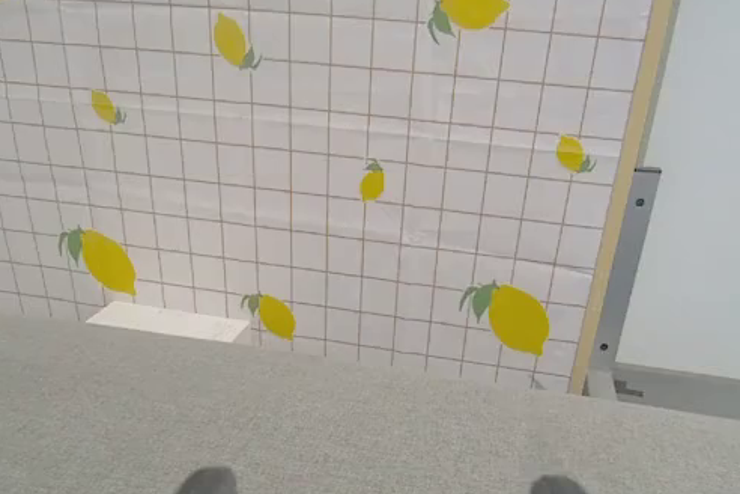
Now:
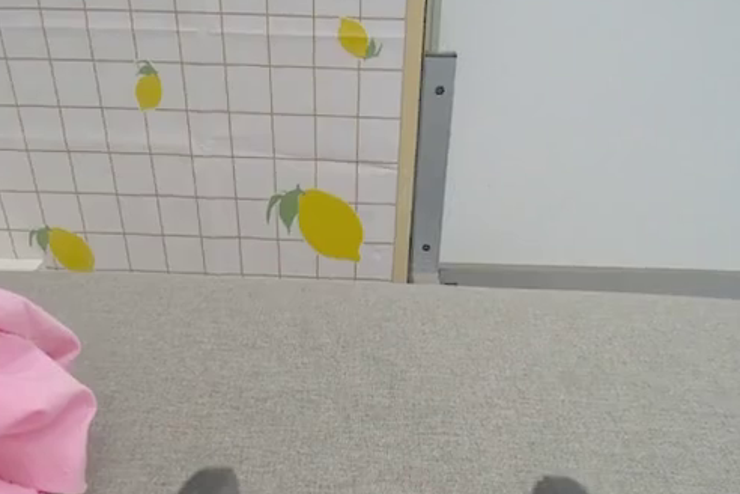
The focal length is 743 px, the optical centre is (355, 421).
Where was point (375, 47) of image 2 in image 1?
[589, 163]
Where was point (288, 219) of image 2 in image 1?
[479, 309]
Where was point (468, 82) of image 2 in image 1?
[670, 199]
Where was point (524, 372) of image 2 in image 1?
out of view
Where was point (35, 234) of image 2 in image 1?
[248, 298]
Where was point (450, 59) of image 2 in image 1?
[654, 174]
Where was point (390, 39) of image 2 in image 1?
[604, 158]
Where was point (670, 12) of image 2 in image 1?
out of view
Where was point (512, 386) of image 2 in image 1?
out of view
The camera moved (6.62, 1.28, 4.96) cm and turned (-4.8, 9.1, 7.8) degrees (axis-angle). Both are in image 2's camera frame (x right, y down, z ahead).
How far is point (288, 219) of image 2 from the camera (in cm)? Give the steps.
Same point in image 1: (479, 309)
Lens distortion: small
Without the rotation = (479, 309) rotated by (4.8, -9.1, -7.8) degrees = (341, 238)
Shift in x = 341 - 288 = 53 px
Pixels from centre = 341 - 355 = -14 px
Depth = (focal length * move right - pixels from centre * move ahead) / shift = (743 * 6.62 - (-14) * 4.96) / 53 = (4918.66 - (-69.44)) / 53 = 4988.1 / 53 = 94.1 cm
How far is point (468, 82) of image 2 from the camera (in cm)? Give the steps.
Same point in image 1: (670, 199)
Lens distortion: small
Without the rotation = (670, 199) rotated by (4.8, -9.1, -7.8) degrees = (510, 110)
Shift in x = 510 - 468 = 42 px
Pixels from centre = 510 - 355 = 155 px
Depth = (focal length * move right - pixels from centre * move ahead) / shift = (743 * 6.62 - 155 * 4.96) / 42 = (4918.66 - 768.8) / 42 = 4149.86 / 42 = 98.8 cm
